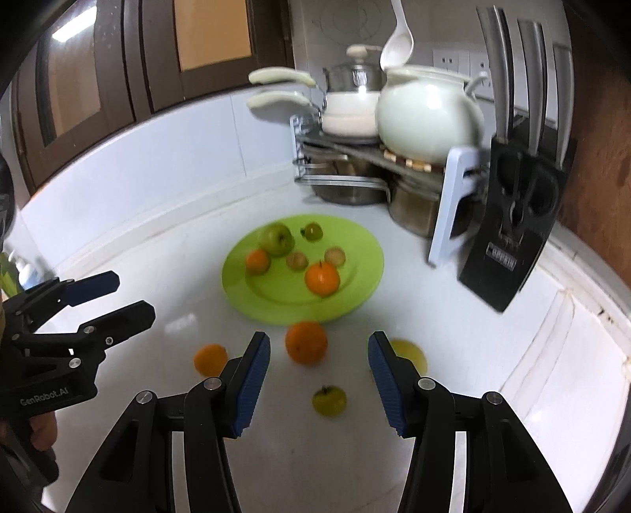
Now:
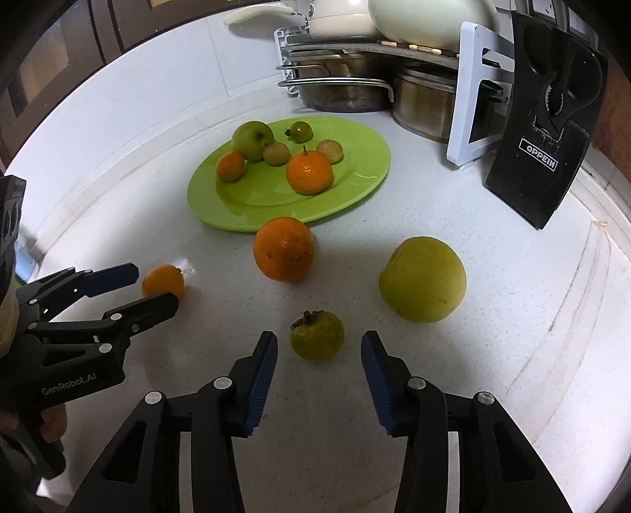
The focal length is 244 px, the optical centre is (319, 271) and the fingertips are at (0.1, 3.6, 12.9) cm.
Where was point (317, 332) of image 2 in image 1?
[330, 398]
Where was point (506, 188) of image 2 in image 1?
[474, 283]
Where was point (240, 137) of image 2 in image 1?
[265, 236]
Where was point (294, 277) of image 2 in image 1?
[312, 362]
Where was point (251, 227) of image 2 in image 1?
[276, 319]
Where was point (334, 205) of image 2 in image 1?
[341, 308]
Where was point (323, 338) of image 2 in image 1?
[334, 402]
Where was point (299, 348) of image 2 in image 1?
[316, 407]
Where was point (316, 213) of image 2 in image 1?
[328, 314]
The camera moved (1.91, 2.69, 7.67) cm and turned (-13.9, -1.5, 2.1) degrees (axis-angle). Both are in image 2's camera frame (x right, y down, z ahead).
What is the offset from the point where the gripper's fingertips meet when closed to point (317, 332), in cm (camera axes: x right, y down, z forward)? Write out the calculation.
Same point in image 1: (330, 398)
Lens distortion: too large to triangulate
Estimated depth ≈ 12.2 cm
Right of the camera = (x − centre x) × depth ÷ focal length = (317 − 319) × 12.2 ÷ 244 = -0.1 cm
Down from the camera = (y − centre y) × depth ÷ focal length = (332 − 271) × 12.2 ÷ 244 = 3.0 cm
Offset = (right, down, depth) − fingertips = (-0.1, 3.0, 12.2) − (0.1, 3.6, 12.9) = (-0.2, -0.6, -0.7) cm
Between the fingers? yes
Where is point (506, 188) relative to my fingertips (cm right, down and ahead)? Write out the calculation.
Same point in image 1: (474, 283)
Lens distortion: too large to triangulate
Estimated depth ≈ 18.3 cm
Right of the camera ≈ 19.0 cm
Down from the camera ≈ -8.4 cm
Offset = (right, down, depth) − fingertips = (19.0, -8.4, 18.3) − (0.1, 3.6, 12.9) = (18.9, -12.0, 5.4) cm
Between the fingers? no
